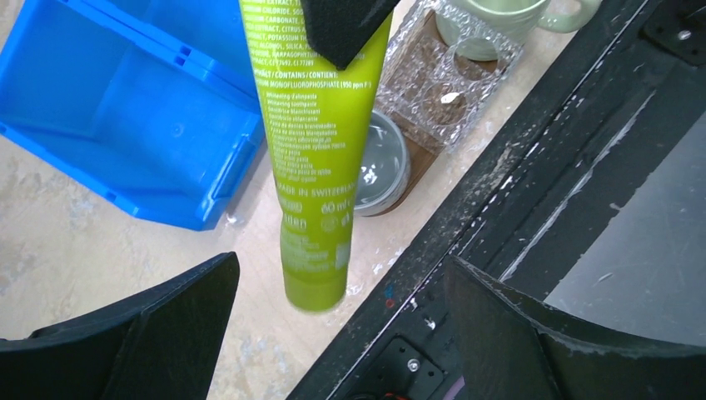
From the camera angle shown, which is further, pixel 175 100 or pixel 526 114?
pixel 175 100

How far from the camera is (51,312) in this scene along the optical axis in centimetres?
46.7

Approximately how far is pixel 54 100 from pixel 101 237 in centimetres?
17.0

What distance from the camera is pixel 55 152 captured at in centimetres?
34.7

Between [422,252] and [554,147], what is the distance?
0.184m

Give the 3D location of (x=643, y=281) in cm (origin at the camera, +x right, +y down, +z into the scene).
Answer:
(30.0, 8.3, 37.1)

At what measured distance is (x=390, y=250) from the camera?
0.415m

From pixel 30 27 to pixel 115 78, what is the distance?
0.106 m

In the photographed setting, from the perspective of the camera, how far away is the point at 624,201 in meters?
0.374

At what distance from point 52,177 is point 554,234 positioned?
2.045ft

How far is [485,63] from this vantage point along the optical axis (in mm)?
308

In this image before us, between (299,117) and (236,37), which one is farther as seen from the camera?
(236,37)

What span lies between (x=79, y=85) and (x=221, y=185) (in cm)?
22.2

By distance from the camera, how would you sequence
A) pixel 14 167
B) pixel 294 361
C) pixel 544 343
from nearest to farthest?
pixel 544 343
pixel 294 361
pixel 14 167

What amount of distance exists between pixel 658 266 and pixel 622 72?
20.8 cm

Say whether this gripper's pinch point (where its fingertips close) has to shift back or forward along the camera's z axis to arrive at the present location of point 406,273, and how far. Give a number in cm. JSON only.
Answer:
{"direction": "forward", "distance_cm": 26.5}

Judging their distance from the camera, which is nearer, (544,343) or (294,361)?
(544,343)

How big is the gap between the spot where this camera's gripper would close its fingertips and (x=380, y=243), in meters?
0.271

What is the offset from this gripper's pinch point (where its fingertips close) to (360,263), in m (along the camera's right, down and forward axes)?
(0.010, 0.048, 0.270)

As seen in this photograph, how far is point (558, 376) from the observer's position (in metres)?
0.064

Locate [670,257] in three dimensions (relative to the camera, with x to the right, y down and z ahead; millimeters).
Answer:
(324, 57, 368)

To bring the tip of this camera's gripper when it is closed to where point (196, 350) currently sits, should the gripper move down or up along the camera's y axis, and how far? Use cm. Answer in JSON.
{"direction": "down", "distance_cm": 2.1}

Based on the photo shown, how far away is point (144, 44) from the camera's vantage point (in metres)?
0.330

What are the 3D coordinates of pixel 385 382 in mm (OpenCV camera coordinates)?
(31, 205, 406)

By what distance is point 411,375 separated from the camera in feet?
1.321

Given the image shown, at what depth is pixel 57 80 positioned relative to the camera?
394 mm

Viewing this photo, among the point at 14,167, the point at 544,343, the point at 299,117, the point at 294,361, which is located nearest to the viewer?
the point at 544,343
